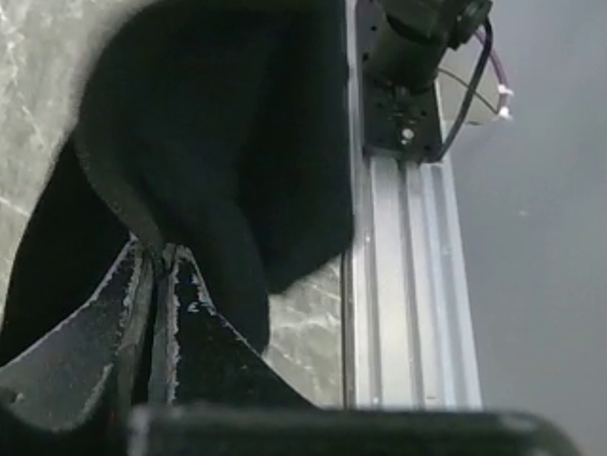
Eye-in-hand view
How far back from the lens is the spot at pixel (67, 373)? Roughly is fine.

82 millimetres

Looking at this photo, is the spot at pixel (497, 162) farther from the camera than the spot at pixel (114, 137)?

yes

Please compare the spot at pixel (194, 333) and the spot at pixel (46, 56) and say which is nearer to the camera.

the spot at pixel (194, 333)

